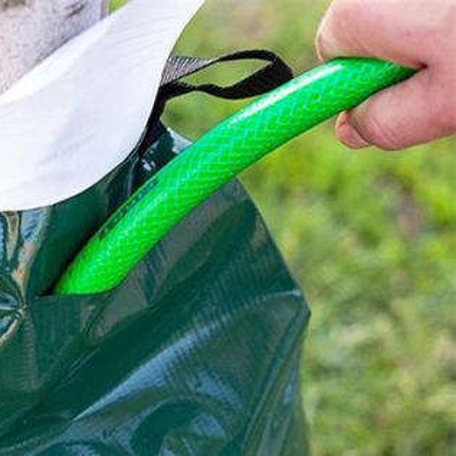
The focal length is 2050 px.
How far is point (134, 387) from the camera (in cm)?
134.2
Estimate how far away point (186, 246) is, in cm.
135.6
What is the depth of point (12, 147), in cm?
122.6
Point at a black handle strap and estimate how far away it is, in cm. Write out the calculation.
Position in the image: (213, 89)
Endpoints: (157, 97), (285, 64)
Size in the image = sqrt((285 - 157)^2 + (97 - 64)^2) = 132 px
Physical size: about 8.5 cm
Depth = focal length * physical size / size in the image = 2050 * 8.5 / 132 = 132.0 cm
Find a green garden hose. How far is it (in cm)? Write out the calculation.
Position in the image: (220, 164)
Endpoints: (56, 285), (381, 61)
Size in the image = sqrt((381 - 56)^2 + (285 - 61)^2) = 395 px
Physical size: about 24.3 cm
Depth = focal length * physical size / size in the image = 2050 * 24.3 / 395 = 126.1 cm
